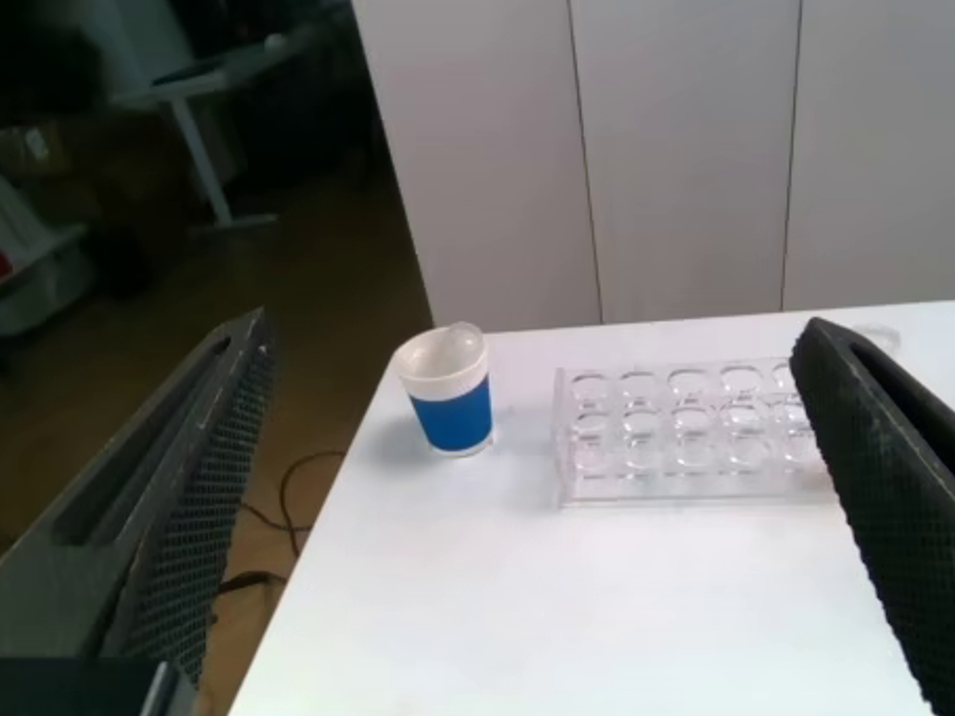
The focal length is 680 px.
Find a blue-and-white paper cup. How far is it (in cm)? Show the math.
Location: (443, 355)
Edges: (430, 332), (482, 447)
Size in pixels = sqrt((482 - 430)^2 + (447 - 332)^2) = 126 px
Physical size ≈ 10.8 cm
Distance from the camera = focal length * physical size / size in pixels = 680 * 10.8 / 126 = 58.3 cm
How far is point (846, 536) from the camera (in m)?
0.446
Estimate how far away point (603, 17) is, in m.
1.245
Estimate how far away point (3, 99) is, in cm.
303.5
